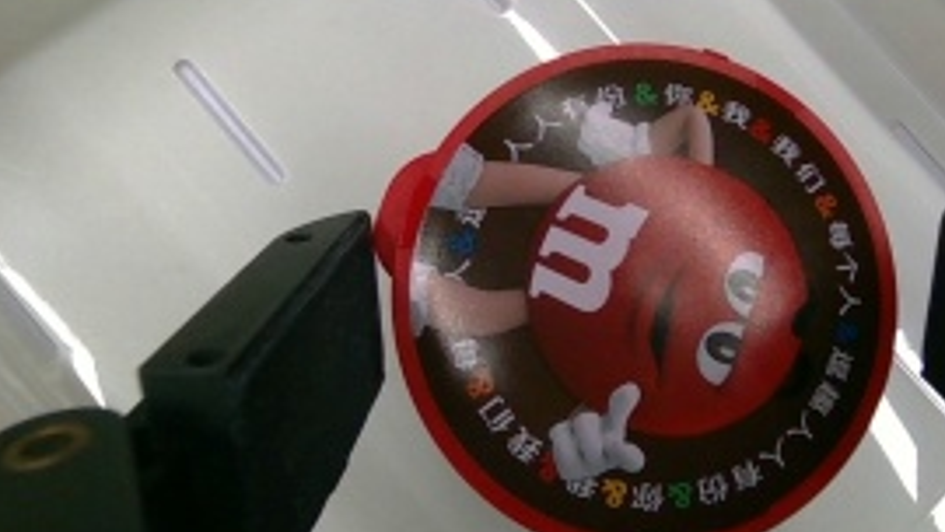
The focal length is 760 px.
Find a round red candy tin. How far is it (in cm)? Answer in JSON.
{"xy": [691, 239], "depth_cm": 8.3}
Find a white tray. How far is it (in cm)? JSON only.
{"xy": [190, 26], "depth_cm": 16.8}
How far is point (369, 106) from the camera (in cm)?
17.1
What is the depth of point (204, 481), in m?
0.06
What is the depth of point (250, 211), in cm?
16.3
